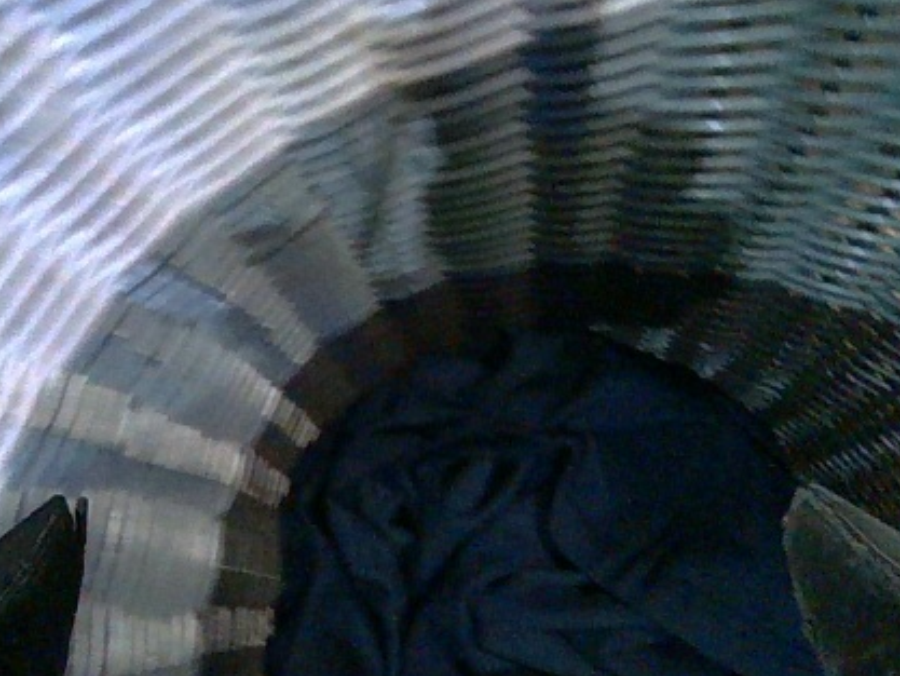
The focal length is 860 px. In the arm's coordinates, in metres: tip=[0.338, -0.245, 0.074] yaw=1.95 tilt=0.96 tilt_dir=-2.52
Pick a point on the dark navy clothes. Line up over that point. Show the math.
Dark navy clothes: pixel (555, 592)
Spot straight below the gripper: (575, 633)
Offset right in the picture ≈ -0.007 m
Offset up in the picture ≈ 0.017 m
Picture right, in the arm's axes = (cos(yaw), sin(yaw)) = (cos(1.95), sin(1.95)) = (-0.370, 0.929)
Picture up, in the arm's axes = (-sin(yaw), cos(yaw)) = (-0.929, -0.370)
Move = offset right · picture right + offset up · picture up = -0.007 · (-0.370, 0.929) + 0.017 · (-0.929, -0.370) = (-0.013, -0.013) m
Goal = tip + move = (0.338, -0.245) + (-0.013, -0.013) = (0.325, -0.258) m
Distance to move = √((-0.013)² + (-0.013)²) = 0.018 m
Lined up already (within 0.02 m)? 0.018 < 0.02, so yes
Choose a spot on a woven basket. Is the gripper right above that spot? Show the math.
Woven basket: pixel (39, 223)
Spot straight below the gripper: (575, 633)
Offset right in the picture ≈ -0.106 m
Offset up in the picture ≈ 0.084 m
Picture right, in the arm's axes = (cos(yaw), sin(yaw)) = (cos(1.95), sin(1.95)) = (-0.370, 0.929)
Picture up, in the arm's axes = (-sin(yaw), cos(yaw)) = (-0.929, -0.370)
Move = offset right · picture right + offset up · picture up = -0.106 · (-0.370, 0.929) + 0.084 · (-0.929, -0.370) = (-0.039, -0.130) m
Goal = tip + move = (0.338, -0.245) + (-0.039, -0.130) = (0.299, -0.375) m
Distance to move = √((-0.039)² + (-0.130)²) = 0.136 m
Lined up (within 0.02 m)? 0.136 ≥ 0.02, so no
